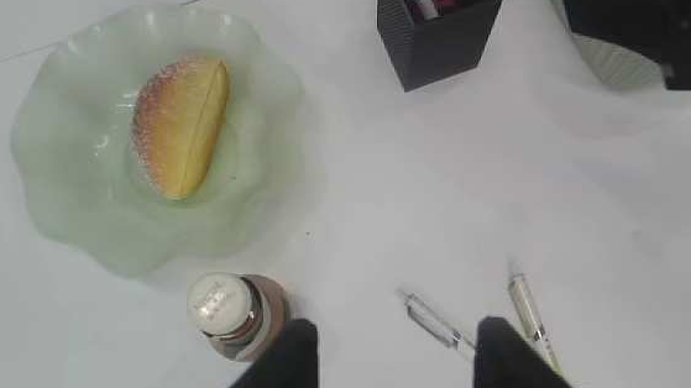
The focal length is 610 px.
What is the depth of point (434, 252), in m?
0.50
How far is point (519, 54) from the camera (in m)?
0.55
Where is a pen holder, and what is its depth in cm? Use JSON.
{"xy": [432, 50], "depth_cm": 47.6}
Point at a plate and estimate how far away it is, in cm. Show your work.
Pixel: (92, 200)
Opposite edges: (19, 168), (295, 105)
Size in pixels = √((295 − 19)² + (168 − 105)²) = 283 px
Real size ≈ 20.6 cm
Distance = focal length × real size ÷ size in pixels = 610 × 20.6 ÷ 283 = 44.4 cm
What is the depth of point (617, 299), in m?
0.49
